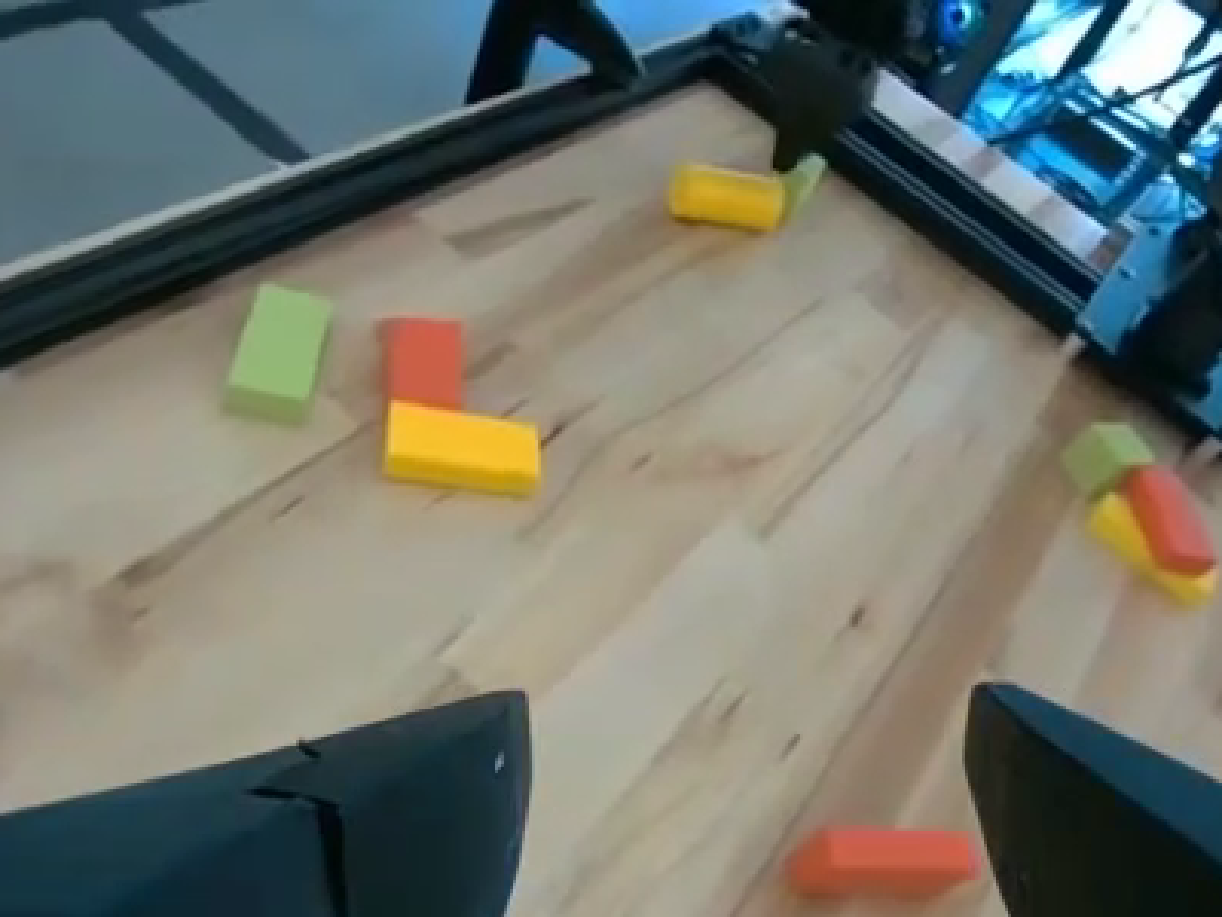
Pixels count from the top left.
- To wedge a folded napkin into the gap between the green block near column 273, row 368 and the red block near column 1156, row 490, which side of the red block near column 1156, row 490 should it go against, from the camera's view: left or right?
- left
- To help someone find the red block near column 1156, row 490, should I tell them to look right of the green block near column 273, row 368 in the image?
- yes
